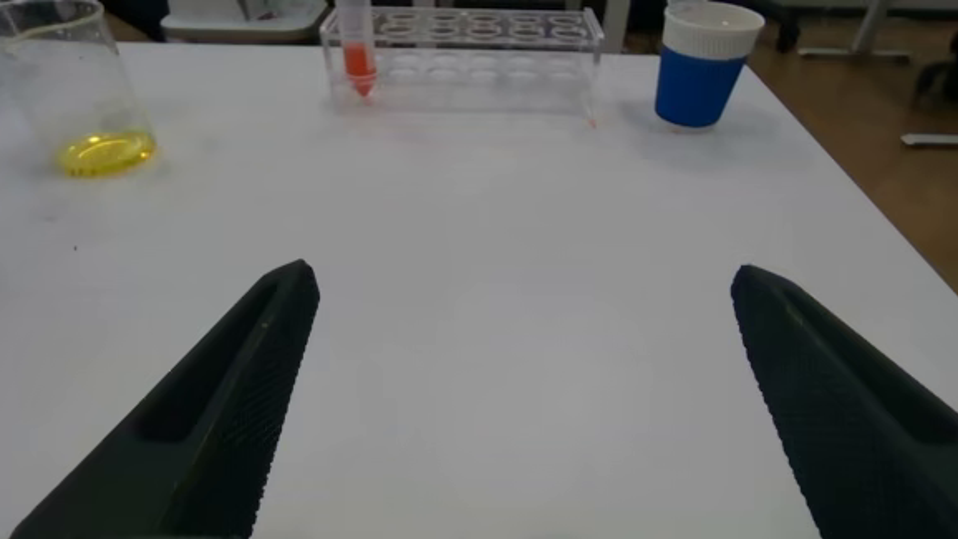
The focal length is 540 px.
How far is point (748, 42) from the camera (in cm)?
42.6
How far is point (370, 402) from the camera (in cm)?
27.0
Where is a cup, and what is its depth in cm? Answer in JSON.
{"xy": [711, 30], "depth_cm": 41.1}
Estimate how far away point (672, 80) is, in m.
0.46
